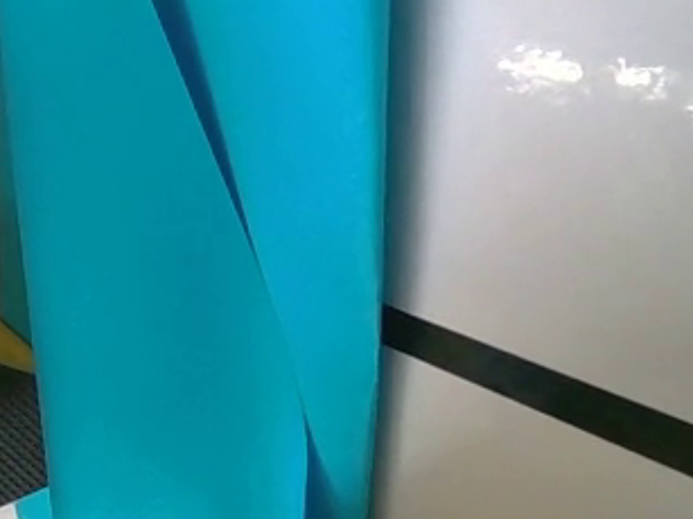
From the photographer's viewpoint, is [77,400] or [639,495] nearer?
[639,495]

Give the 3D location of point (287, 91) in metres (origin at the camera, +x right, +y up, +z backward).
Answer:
(-0.006, 0.016, -0.086)

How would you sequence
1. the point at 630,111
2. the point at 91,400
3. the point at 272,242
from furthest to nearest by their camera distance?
the point at 91,400
the point at 272,242
the point at 630,111

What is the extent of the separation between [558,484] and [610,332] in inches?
0.57

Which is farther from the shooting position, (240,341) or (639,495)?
(240,341)

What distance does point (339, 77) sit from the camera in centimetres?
8.1

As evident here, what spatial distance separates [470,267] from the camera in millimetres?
79

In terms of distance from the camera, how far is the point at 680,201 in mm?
65

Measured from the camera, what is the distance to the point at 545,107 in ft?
0.236

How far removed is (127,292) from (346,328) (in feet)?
0.111

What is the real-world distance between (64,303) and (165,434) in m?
0.024

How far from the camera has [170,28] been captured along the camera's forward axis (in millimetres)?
98

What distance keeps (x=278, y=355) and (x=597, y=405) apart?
34mm

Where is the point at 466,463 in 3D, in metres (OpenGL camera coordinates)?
(0.011, -0.019, -0.082)

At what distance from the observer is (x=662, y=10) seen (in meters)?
0.064

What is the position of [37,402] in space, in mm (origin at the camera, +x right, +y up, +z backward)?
(-48, -22, -134)

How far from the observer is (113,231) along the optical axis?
10.7cm

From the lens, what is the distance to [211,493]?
4.06 inches

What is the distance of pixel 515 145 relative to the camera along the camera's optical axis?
0.074 metres

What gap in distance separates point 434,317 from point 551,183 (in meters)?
0.018

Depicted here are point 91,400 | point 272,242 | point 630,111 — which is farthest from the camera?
point 91,400

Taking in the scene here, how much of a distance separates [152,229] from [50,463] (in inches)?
1.80
